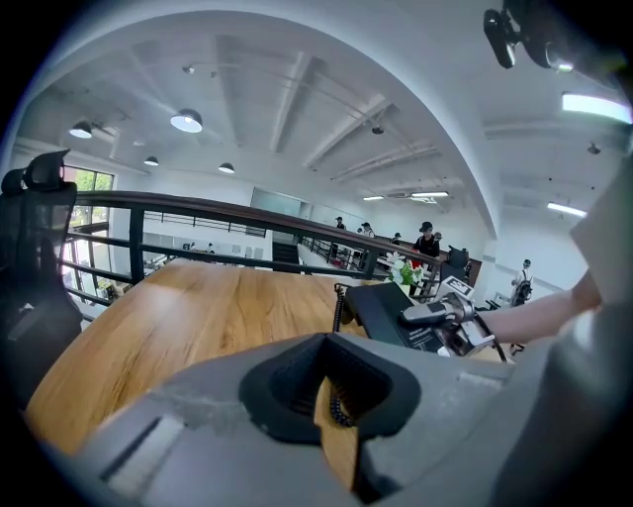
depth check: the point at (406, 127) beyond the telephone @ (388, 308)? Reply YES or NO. YES
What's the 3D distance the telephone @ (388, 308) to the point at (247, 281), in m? 0.410 metres
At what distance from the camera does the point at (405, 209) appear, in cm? 480.4 centimetres
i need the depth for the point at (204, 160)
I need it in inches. 144.6 inches
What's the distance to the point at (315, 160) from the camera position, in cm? 433.2 centimetres
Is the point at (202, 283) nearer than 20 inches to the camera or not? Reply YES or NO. YES
